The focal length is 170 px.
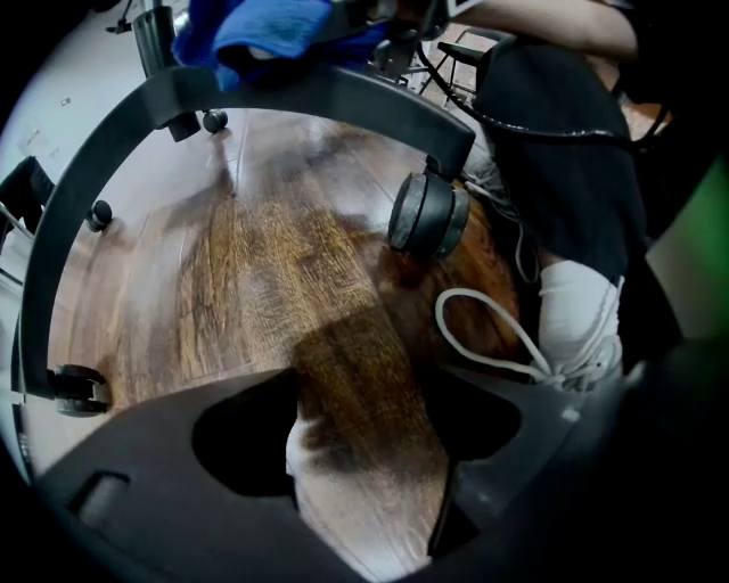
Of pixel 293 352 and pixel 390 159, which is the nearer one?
pixel 293 352

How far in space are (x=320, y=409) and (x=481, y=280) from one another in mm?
171

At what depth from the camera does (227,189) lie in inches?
6.12

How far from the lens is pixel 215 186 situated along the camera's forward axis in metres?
0.15

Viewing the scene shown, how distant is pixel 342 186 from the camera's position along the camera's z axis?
0.17 meters

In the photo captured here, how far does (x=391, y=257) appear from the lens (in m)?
0.14

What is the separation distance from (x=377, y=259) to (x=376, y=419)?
0.383ft

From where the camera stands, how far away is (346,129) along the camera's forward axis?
251mm

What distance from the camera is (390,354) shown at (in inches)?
4.32

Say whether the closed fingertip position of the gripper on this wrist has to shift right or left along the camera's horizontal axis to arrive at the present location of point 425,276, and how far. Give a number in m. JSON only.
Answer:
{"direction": "right", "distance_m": 0.045}

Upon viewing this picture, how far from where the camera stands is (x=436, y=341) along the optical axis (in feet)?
0.39

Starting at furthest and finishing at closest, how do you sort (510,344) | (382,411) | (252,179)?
(252,179) > (510,344) > (382,411)

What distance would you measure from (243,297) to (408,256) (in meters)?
0.14

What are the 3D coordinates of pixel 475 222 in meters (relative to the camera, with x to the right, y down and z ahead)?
(0.140, -0.080, 0.185)

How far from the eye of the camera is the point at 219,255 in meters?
0.12

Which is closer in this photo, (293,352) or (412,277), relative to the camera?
(293,352)

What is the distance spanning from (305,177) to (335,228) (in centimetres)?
8.9

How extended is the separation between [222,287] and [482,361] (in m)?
0.21

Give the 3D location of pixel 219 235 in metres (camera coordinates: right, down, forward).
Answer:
(-0.137, -0.049, 0.132)

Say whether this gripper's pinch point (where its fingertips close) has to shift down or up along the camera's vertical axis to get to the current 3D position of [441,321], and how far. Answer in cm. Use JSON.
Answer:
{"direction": "up", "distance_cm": 2.7}

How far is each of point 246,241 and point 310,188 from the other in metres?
0.09

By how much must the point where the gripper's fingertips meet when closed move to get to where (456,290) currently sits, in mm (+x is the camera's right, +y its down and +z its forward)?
(70, -50, 23)

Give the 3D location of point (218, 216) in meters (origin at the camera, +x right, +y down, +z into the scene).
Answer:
(-0.150, -0.073, 0.139)

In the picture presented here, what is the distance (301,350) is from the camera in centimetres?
10.4

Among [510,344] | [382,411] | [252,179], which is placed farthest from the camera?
[252,179]

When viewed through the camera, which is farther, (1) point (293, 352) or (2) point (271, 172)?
(2) point (271, 172)

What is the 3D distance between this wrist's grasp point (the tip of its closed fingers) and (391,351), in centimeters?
1.5
